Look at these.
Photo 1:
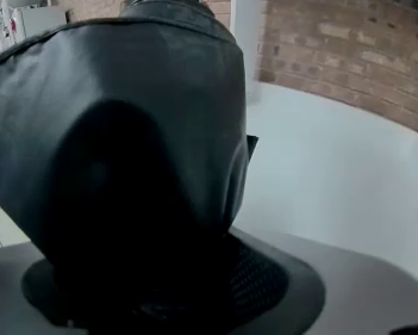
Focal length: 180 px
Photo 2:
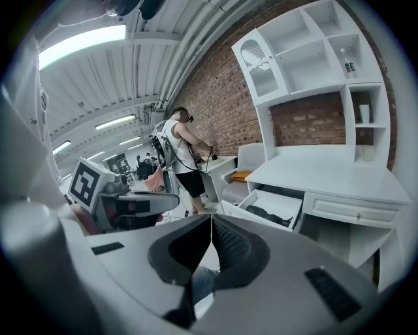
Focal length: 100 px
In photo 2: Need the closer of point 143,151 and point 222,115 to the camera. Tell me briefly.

Point 222,115 is the nearer one.

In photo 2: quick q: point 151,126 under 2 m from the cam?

nope

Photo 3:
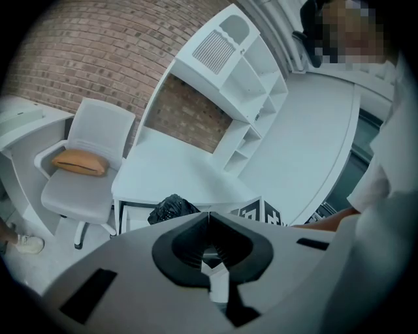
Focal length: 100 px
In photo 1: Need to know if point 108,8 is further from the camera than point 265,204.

yep

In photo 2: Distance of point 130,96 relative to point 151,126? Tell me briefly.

2.298 m or so.

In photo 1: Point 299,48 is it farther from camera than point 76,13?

nope

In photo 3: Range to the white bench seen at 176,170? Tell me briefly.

Close to 0.511 m.

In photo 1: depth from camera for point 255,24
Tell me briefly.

It's about 0.551 m away.

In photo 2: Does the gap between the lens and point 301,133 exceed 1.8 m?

nope

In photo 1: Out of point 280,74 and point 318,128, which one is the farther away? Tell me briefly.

Point 280,74 is more distant.

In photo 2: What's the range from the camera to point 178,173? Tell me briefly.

It's 1.153 m away.

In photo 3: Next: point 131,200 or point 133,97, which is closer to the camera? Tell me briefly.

Point 131,200 is in front.

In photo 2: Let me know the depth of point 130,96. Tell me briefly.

It's about 1.907 m away.

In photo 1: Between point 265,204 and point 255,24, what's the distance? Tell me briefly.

Around 0.626 m, point to point.

